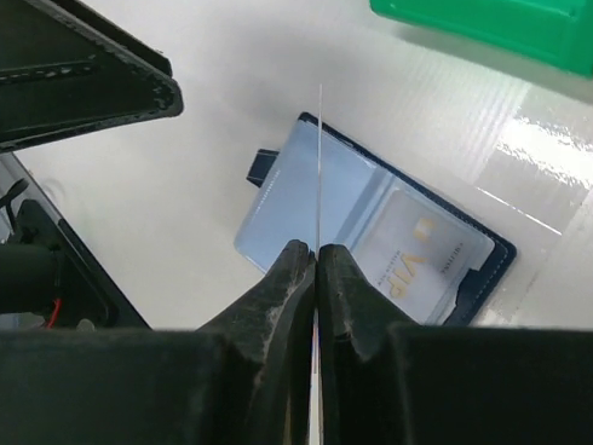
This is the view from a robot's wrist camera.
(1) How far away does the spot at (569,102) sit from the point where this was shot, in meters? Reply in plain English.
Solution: The depth of the spot at (569,102) is 0.215 m.
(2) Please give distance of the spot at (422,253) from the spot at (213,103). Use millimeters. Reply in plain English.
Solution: The 3D distance between the spot at (422,253) and the spot at (213,103) comes to 196 mm.
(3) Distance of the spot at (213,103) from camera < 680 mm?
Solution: yes
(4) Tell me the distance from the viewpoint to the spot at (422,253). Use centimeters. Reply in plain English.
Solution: The distance from the camera to the spot at (422,253) is 24.4 cm.
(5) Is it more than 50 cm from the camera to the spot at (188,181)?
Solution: no
